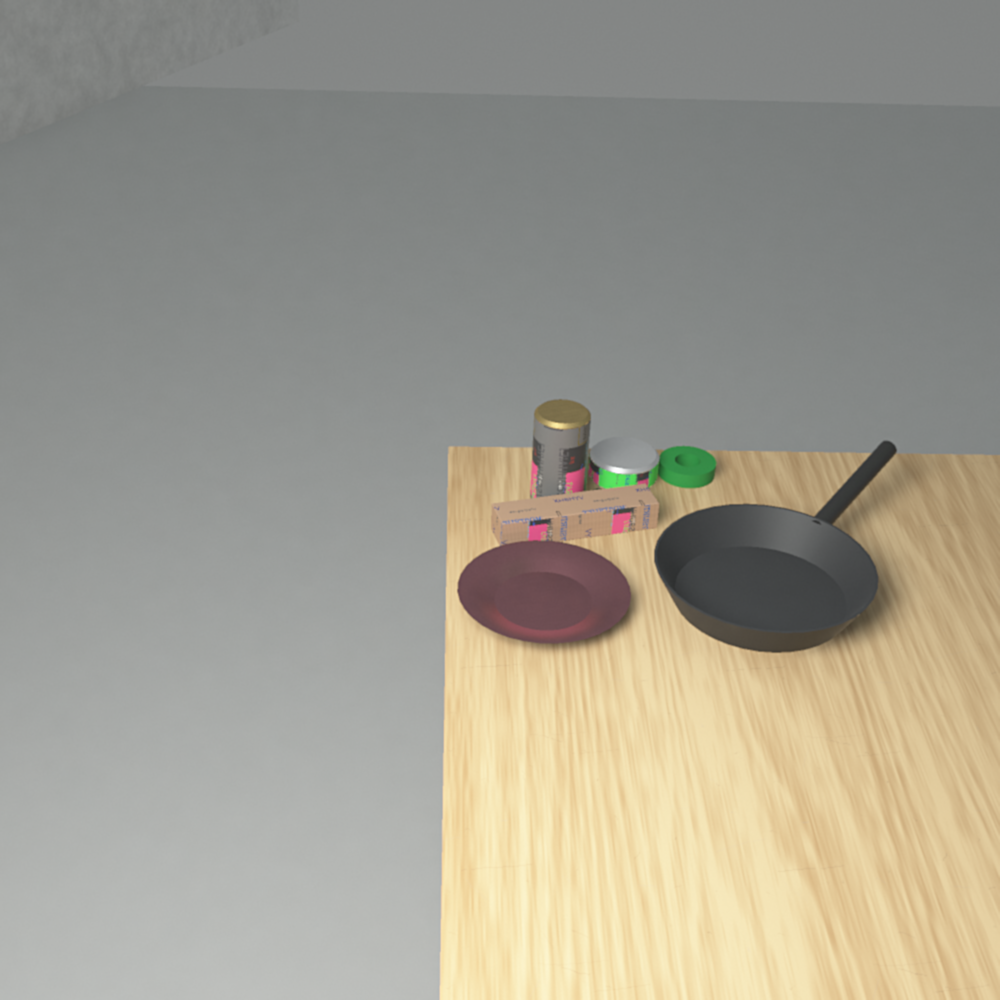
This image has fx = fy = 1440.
The 3D distance between the spot at (840, 447) and the box located at (575, 515) comes to 2.0 m.
In camera coordinates, the can located at (560, 448) has a depth of 1.7 m.
The camera depth at the box located at (575, 515) is 1.6 m.
